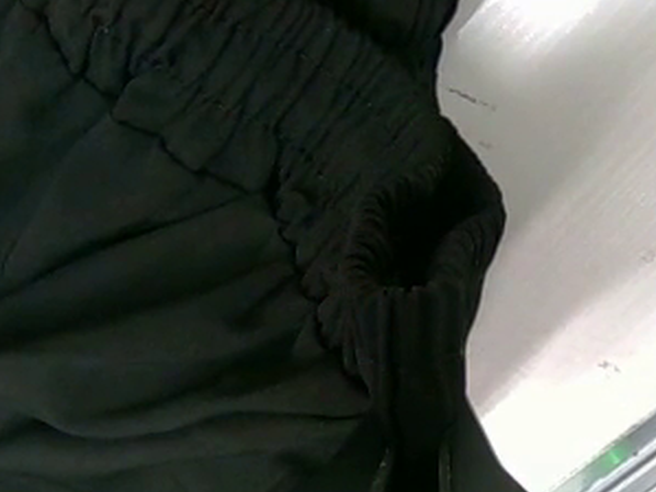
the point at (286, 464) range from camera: 238 millimeters.
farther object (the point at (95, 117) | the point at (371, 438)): The point at (95, 117).
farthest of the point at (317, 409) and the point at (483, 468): The point at (317, 409).
